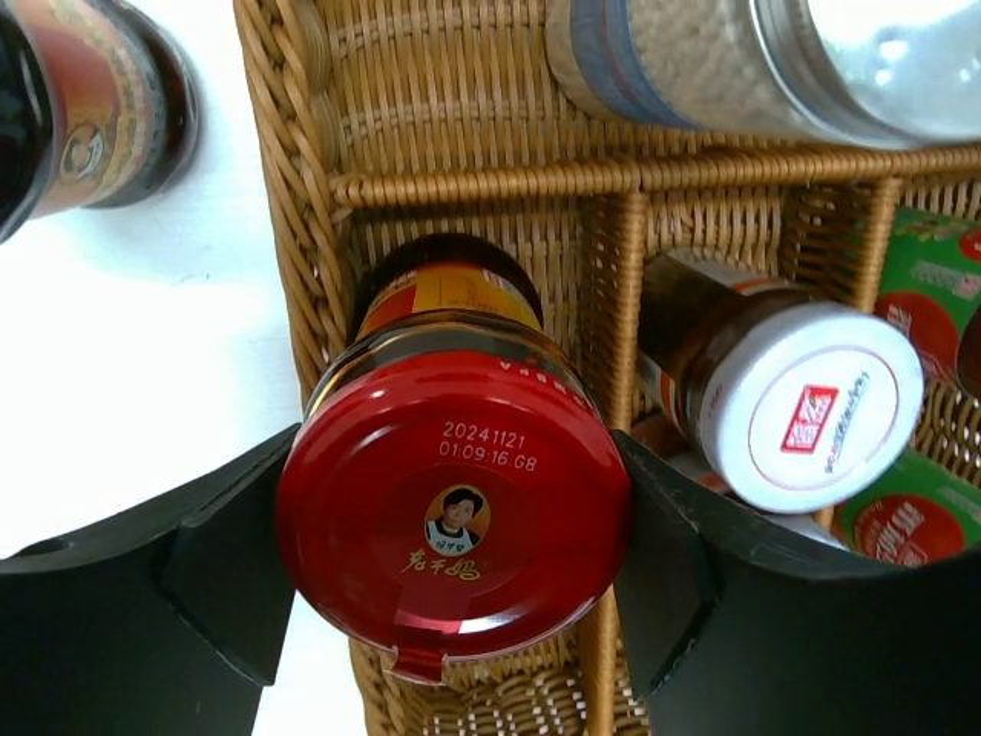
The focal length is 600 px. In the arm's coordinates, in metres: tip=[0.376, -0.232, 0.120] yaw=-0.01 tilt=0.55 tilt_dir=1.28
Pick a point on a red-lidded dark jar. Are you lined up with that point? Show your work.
Red-lidded dark jar: at (454, 489)
Spot straight below the gripper: (457, 441)
Offset right in the image ≈ -0.006 m
Offset up in the image ≈ 0.016 m (measured in the arm's xy plane; from this camera angle, the point appears below the landing spot)
Image right, in the arm's axes = (cos(yaw), sin(yaw)) = (cos(-0.01), sin(-0.01)) = (1.000, -0.010)
Image up, in the arm's axes = (-sin(yaw), cos(yaw)) = (0.010, 1.000)
Move = offset right * image right + offset up * image up = -0.006 * (1.000, -0.010) + 0.016 * (0.010, 1.000) = (-0.006, 0.016) m
New position = tip + move = (0.376, -0.232) + (-0.006, 0.016) = (0.370, -0.216) m
Distance to move = sqrt((-0.006)^2 + 0.016^2) = 0.017 m
Lined up (within 0.02 m)? 0.017 < 0.02, so yes
